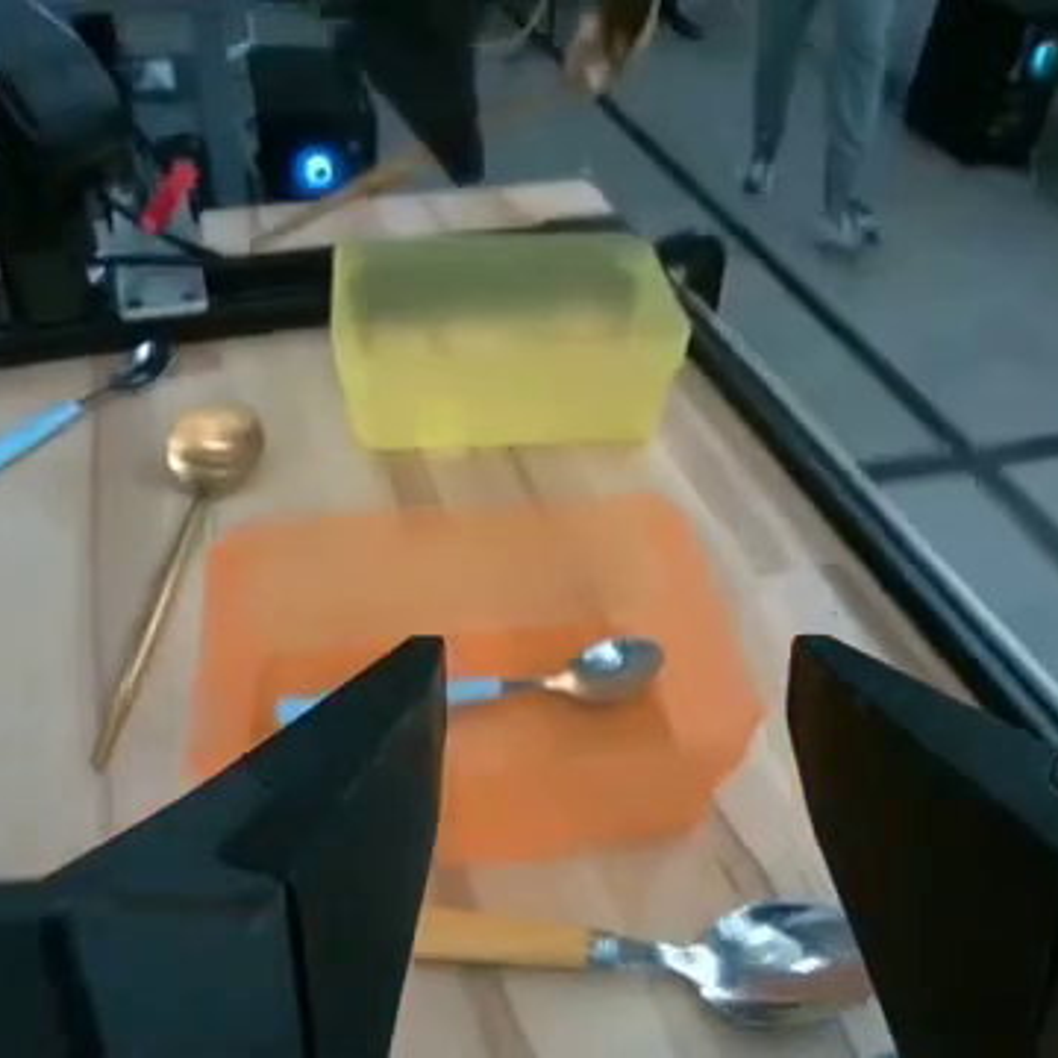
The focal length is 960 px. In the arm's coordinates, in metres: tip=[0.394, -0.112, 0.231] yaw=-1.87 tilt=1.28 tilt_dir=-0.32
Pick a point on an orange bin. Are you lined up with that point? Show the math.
Orange bin: at (527, 583)
Going straight down, the gripper lands: below the image
Error right in the image ~ -0.010 m
Error up in the image ~ 0.245 m
Image right, in the arm's axes = (cos(yaw), sin(yaw)) = (cos(-1.87), sin(-1.87)) = (-0.295, -0.956)
Image up, in the arm's axes = (-sin(yaw), cos(yaw)) = (0.956, -0.295)
Move = error right * image right + error up * image up = -0.010 * (-0.295, -0.956) + 0.245 * (0.956, -0.295) = (0.237, -0.063) m
New position = tip + move = (0.394, -0.112) + (0.237, -0.063) = (0.631, -0.175) m
Length of the move = sqrt(0.237**2 + (-0.063)**2) = 0.245 m
Lined up (within 0.02 m)? 0.245 >= 0.02, so no
